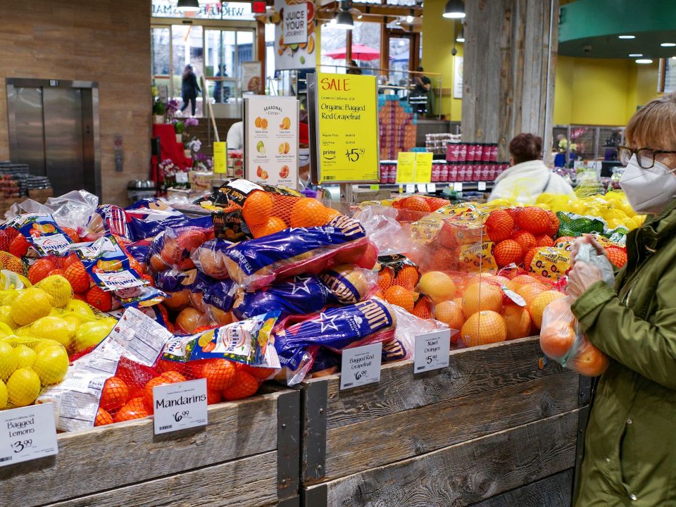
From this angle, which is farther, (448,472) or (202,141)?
(202,141)

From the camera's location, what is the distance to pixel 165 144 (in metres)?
10.9

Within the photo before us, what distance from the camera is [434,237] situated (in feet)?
7.88

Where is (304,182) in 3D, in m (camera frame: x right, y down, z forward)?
(-0.25, -0.54, 5.58)

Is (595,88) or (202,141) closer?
(202,141)

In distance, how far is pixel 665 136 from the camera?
1.62 m

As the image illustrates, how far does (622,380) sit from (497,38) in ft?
21.7

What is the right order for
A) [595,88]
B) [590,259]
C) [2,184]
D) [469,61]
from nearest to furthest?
[590,259] → [2,184] → [469,61] → [595,88]

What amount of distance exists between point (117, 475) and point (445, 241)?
4.17 feet

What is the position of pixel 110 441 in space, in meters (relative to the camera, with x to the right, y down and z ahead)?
(-0.46, 0.38, 1.50)

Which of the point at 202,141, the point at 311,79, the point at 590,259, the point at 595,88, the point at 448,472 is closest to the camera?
the point at 590,259

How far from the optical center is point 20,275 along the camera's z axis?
224cm

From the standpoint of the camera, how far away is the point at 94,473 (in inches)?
58.6

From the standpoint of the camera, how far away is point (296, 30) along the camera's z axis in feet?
30.9

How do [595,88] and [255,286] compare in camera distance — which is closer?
[255,286]

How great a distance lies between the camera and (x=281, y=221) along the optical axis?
2076mm

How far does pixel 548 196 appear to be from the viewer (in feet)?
12.3

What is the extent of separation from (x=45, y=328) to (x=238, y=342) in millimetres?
484

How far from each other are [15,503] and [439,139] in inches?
291

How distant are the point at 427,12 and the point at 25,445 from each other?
56.2ft

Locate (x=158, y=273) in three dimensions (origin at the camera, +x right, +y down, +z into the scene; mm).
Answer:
(-561, 63, 2314)

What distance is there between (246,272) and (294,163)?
87.7 inches

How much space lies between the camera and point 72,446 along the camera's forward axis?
146cm
